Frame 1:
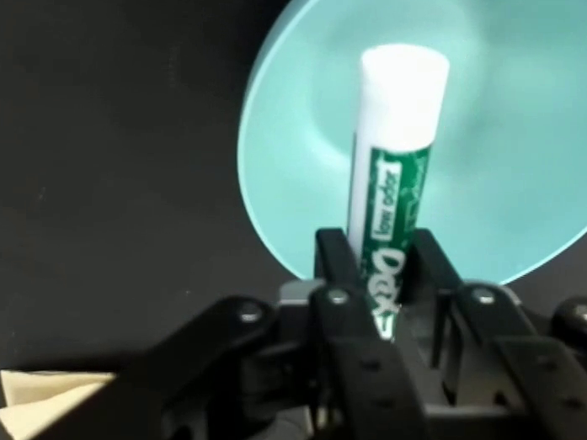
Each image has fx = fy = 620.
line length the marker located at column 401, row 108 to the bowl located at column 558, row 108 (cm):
18.4
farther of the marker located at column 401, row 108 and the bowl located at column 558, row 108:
bowl
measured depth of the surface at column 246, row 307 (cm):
12.1
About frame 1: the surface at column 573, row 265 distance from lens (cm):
40.3
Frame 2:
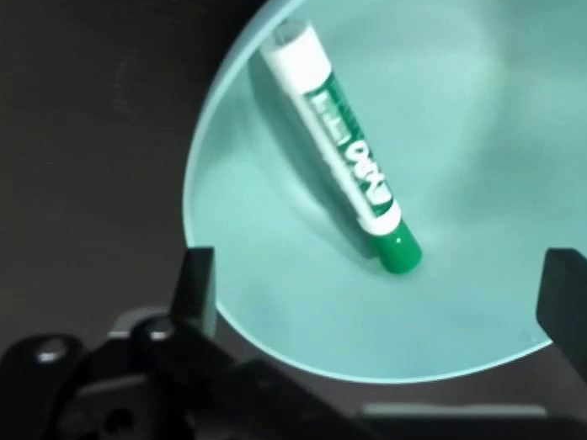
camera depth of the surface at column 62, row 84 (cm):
21.5
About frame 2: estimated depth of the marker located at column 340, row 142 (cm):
21.7
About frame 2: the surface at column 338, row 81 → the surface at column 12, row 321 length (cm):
18.2
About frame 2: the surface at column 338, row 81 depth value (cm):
23.2
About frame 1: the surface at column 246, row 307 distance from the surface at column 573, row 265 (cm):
33.8
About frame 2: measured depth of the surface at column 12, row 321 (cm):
27.8
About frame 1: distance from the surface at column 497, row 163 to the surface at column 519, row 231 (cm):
3.9
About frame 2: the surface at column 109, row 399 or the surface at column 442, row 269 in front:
surface at column 109, row 399
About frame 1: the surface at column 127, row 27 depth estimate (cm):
25.6
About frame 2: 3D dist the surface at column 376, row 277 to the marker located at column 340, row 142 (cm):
6.0
